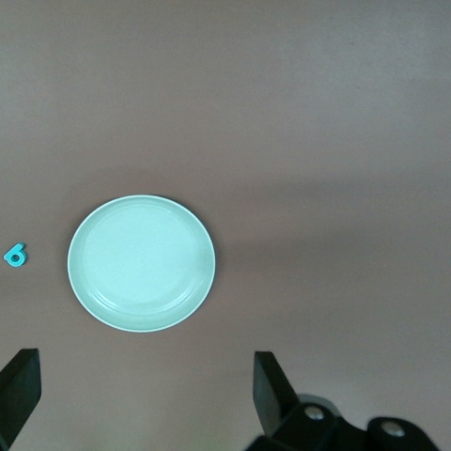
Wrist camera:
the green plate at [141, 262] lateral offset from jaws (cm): 3.2 to the left
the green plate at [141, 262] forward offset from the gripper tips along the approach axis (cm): 34.4
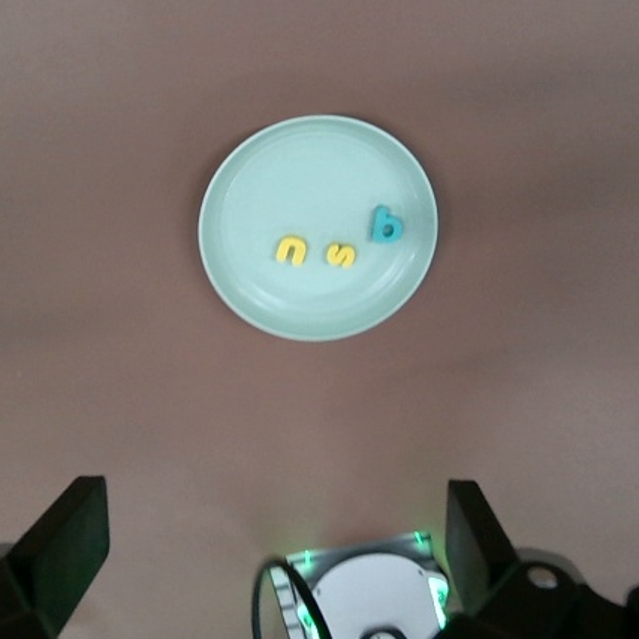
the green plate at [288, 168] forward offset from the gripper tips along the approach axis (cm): 32.4
